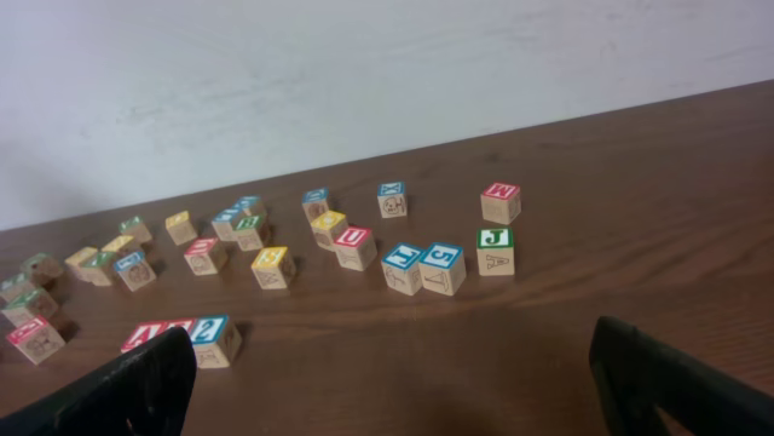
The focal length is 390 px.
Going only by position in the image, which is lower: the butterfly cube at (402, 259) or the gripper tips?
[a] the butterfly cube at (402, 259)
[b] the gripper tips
[b]
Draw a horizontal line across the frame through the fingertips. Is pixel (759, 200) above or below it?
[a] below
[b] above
[b]
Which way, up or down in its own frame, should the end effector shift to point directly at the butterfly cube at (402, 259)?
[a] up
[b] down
[b]
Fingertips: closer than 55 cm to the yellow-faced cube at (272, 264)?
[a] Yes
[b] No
[a]
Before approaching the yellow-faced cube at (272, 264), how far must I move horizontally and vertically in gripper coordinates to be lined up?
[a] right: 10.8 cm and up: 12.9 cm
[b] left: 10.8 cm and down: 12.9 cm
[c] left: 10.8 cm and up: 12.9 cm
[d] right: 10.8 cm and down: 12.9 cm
[b]
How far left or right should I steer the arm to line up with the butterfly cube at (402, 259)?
right: 1.5 cm
